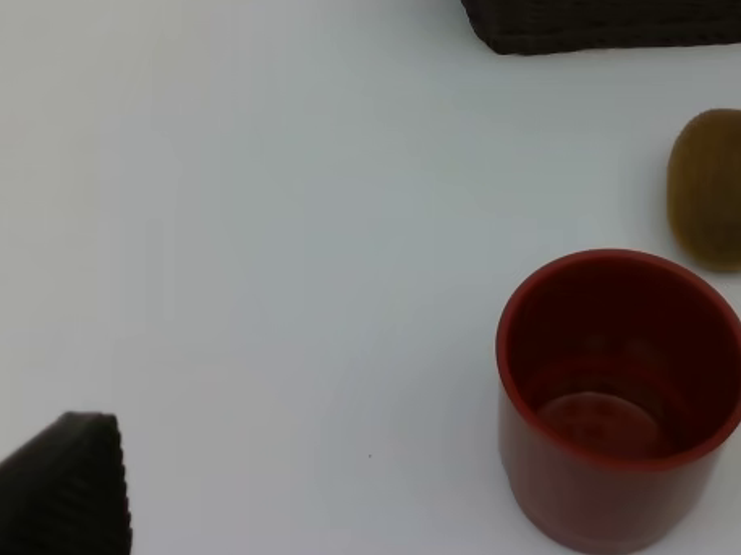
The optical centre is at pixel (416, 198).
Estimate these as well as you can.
1. To reach the kiwi, what x, y, z offset in cm should be added to the fingertip position? Axes are the camera's: x forward, y left, z up.
(31.6, -13.6, 3.5)
2. How would the fingertips need to move, in cm along the camera axes x forward, y left, z up, to reach the red cup? Give x, y, z.
(27.6, -8.2, -5.2)
